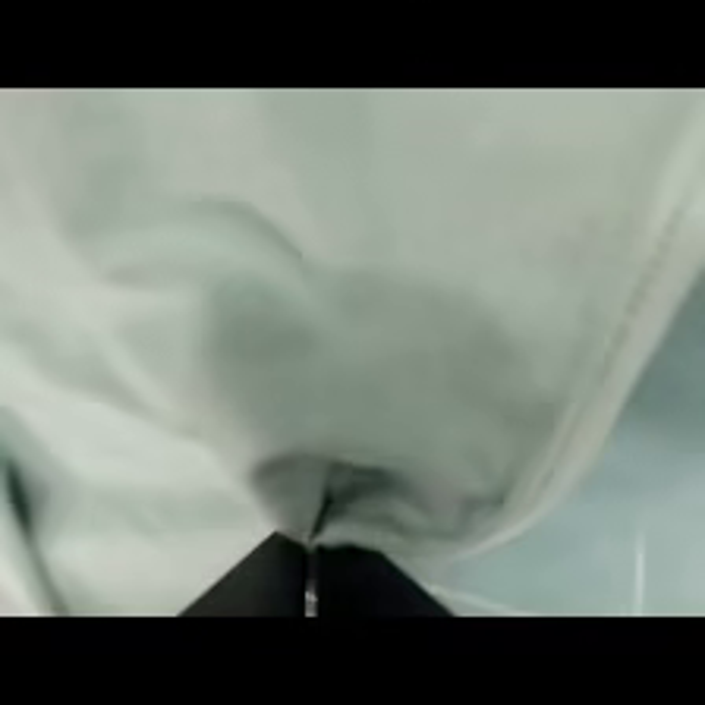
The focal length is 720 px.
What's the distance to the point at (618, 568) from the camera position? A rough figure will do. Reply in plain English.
15 cm, roughly.
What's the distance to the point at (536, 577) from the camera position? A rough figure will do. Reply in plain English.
17 cm, roughly.
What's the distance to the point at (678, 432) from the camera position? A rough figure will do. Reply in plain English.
13 cm, roughly.
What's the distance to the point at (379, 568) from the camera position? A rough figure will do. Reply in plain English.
15 cm, roughly.
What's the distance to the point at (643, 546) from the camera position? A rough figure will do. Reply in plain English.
15 cm, roughly.
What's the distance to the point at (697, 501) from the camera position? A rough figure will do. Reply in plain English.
14 cm, roughly.
